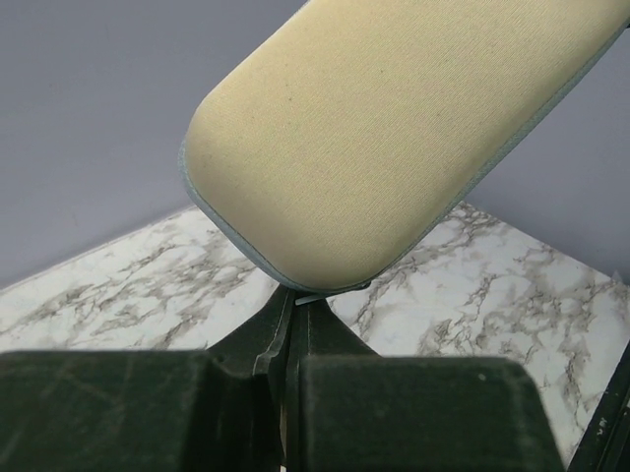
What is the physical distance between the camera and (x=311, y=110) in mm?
93

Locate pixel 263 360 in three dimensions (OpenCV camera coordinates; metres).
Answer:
(-0.010, 0.023, 0.073)

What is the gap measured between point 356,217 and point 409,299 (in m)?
0.550

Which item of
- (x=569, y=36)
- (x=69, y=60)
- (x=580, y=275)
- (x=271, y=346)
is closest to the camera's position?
(x=271, y=346)

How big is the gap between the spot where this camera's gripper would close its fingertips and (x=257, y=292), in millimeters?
474

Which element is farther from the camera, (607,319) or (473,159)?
(607,319)

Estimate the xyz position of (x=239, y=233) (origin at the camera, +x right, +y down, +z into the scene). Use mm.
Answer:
(-21, -2, 102)

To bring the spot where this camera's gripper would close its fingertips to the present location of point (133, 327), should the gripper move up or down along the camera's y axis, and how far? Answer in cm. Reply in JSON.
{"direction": "down", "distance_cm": 10.7}

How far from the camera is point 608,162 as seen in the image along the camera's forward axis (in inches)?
25.04

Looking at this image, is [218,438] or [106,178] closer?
[218,438]

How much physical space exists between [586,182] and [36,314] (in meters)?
0.919

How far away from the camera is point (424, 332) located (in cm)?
57.0

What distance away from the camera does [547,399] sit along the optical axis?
50.1cm

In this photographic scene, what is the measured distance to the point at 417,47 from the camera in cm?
9.7

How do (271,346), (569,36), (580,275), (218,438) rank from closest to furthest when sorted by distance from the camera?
(218,438) < (271,346) < (569,36) < (580,275)

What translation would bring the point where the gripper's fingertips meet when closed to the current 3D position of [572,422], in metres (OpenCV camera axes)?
(0.327, 0.210, 0.331)

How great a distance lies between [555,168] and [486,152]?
725 millimetres

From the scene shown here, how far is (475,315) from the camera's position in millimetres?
598

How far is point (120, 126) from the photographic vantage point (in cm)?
60.4

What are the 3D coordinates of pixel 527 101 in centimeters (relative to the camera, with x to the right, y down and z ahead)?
(5.5, -3.7, 10.1)

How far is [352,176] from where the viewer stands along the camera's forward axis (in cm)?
9.2

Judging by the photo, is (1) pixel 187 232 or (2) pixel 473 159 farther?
(1) pixel 187 232

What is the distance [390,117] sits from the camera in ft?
0.309

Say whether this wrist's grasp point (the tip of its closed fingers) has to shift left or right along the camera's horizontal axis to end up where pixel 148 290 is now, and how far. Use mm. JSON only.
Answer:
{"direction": "left", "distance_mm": 260}

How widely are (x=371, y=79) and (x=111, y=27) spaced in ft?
1.923

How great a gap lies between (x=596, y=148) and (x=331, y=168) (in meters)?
0.732

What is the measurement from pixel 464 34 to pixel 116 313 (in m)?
0.600
